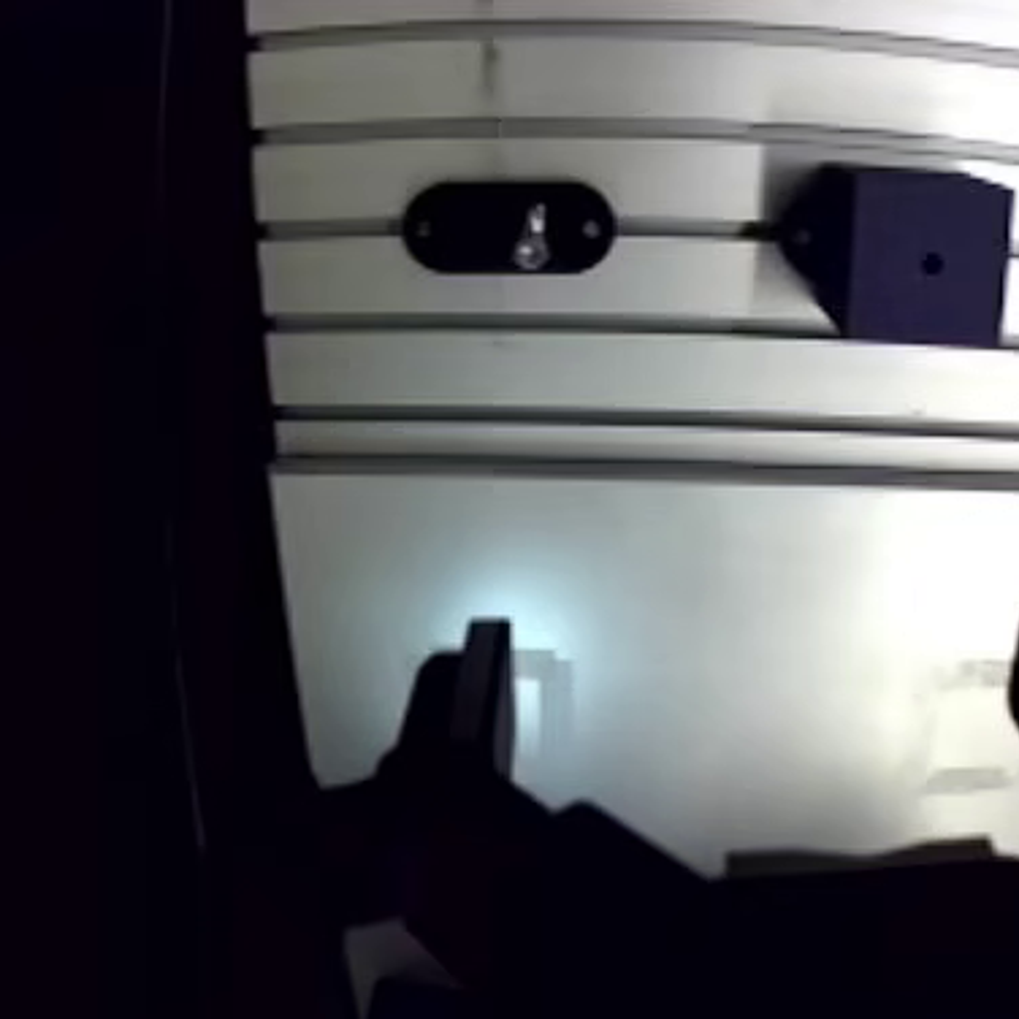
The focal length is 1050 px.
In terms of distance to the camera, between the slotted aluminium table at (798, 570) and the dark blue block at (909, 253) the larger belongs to the slotted aluminium table.
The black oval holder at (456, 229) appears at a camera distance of 48.9 cm.
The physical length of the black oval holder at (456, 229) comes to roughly 10.5 cm.
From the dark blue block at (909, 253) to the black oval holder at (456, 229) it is 21.4 cm.
